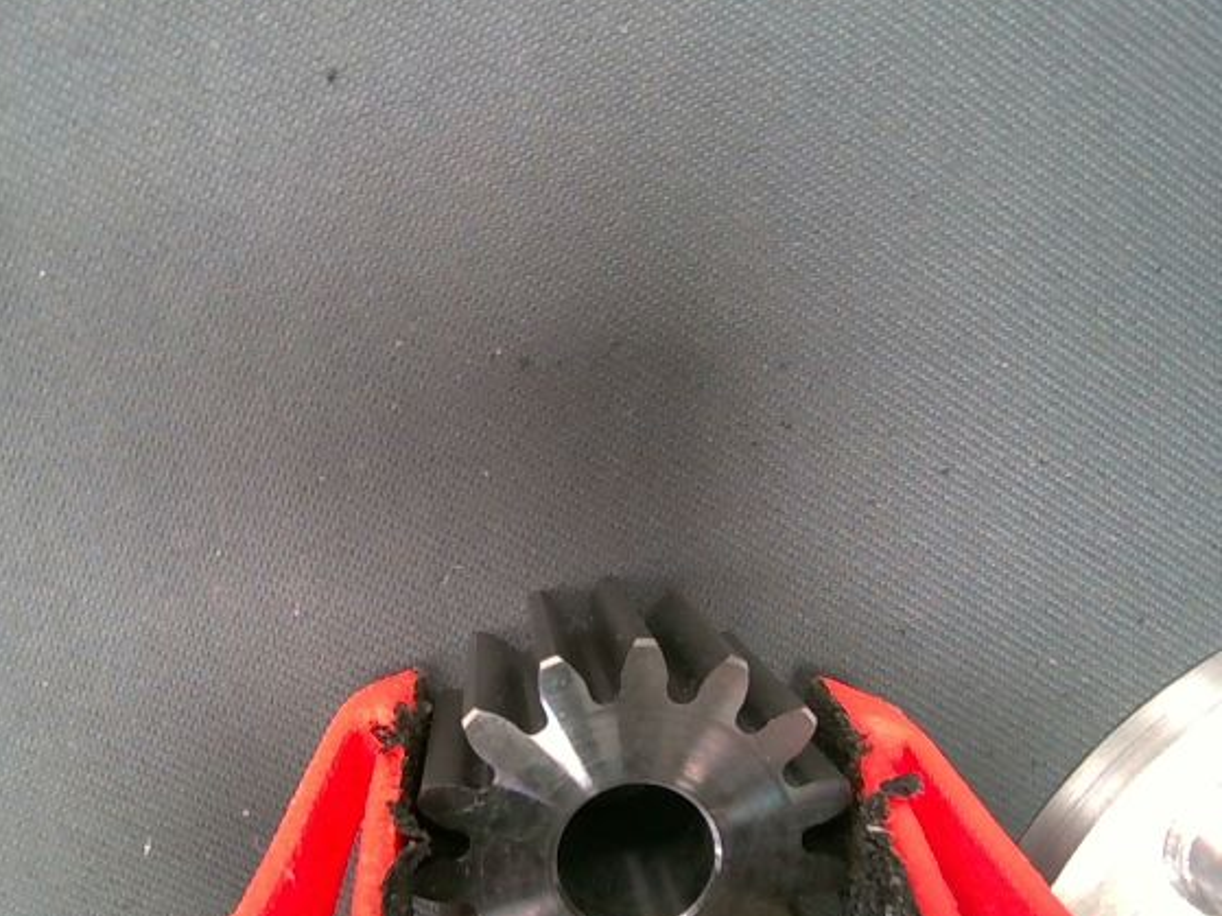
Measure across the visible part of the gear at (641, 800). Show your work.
Physical size ≈ 4.0 cm
Edges: (420, 800), (849, 800)
Size in the image = 849 − 420 = 429 px
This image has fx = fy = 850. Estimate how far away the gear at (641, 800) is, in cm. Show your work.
Depth = focal length × physical size / size in the image = 850 × 4.0 / 429 = 7.9 cm
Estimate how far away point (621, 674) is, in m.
0.08
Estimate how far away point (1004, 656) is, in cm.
10.5
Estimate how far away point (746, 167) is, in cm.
9.5
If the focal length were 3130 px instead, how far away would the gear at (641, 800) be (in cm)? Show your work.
Depth = focal length × physical size / size in the image = 3130 × 4.0 / 429 = 29.2 cm
